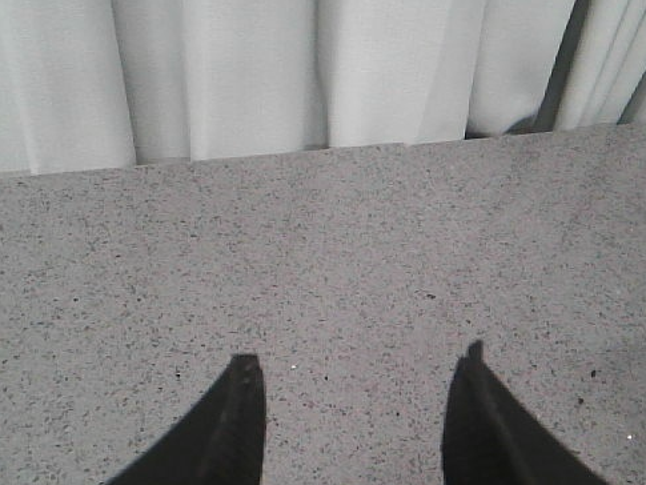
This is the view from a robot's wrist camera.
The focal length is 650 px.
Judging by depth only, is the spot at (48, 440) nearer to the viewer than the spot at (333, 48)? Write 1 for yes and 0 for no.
1

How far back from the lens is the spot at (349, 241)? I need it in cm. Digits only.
46.4

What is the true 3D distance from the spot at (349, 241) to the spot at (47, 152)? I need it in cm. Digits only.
21.4

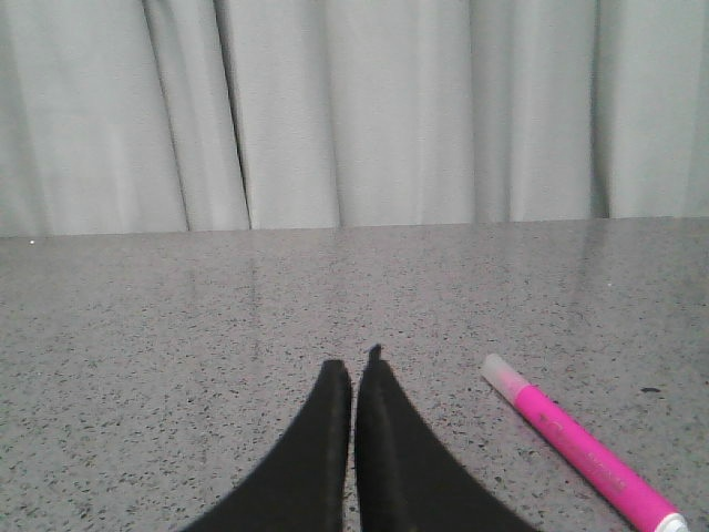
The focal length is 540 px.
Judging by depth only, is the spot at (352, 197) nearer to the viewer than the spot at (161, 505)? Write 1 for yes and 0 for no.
0

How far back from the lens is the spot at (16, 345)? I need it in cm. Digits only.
39.3

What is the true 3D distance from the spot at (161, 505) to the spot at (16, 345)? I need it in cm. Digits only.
22.2

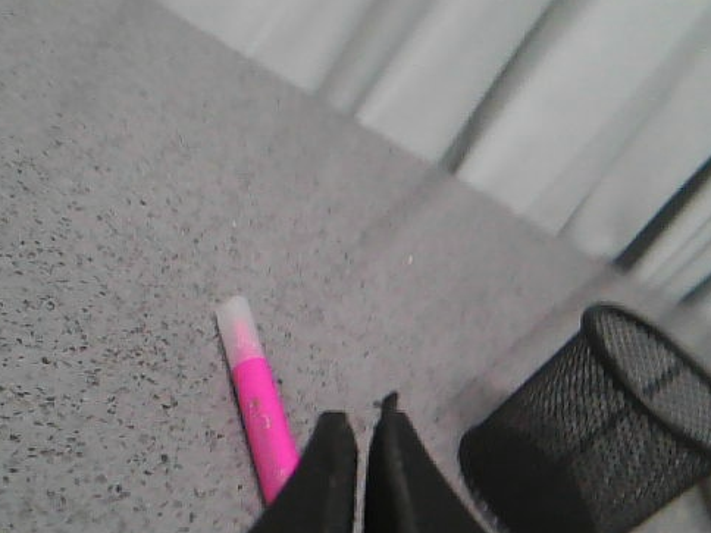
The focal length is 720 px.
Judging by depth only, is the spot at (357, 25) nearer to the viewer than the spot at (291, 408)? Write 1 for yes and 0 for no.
0

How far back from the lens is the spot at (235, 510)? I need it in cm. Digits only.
25.7

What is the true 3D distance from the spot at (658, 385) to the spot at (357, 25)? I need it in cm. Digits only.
37.2

